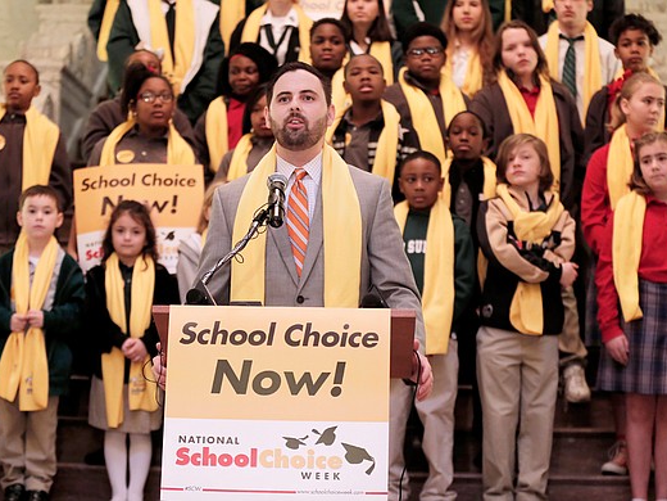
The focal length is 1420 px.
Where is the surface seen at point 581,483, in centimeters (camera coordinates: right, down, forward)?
(121, 114, 692)

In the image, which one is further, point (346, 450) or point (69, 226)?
point (69, 226)

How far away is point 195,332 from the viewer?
3.82 meters

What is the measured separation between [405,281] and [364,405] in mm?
759

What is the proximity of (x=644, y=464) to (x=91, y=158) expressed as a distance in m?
3.47

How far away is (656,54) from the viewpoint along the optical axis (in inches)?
382

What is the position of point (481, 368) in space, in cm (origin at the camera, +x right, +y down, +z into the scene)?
(72, 57, 691)

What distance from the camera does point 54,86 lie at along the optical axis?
382 inches

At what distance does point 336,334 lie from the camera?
3.81 meters

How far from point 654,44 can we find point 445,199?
182cm

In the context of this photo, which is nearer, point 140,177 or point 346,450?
point 346,450

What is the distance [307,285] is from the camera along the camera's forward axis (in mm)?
4449

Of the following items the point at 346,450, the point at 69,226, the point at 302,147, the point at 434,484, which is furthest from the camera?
the point at 69,226

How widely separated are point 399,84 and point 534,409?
2169 mm

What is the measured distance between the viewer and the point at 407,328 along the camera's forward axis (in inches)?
152

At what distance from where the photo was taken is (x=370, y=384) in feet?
12.5

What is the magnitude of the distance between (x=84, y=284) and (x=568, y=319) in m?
2.49

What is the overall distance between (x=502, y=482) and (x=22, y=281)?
8.34 ft

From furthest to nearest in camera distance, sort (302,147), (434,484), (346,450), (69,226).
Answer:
(69,226), (434,484), (302,147), (346,450)

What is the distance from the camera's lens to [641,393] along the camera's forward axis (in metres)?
6.73

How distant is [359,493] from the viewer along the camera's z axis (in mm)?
3729

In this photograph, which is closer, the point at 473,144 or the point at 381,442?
the point at 381,442

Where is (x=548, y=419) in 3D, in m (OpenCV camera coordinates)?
(1.04, 0.82, 6.84)
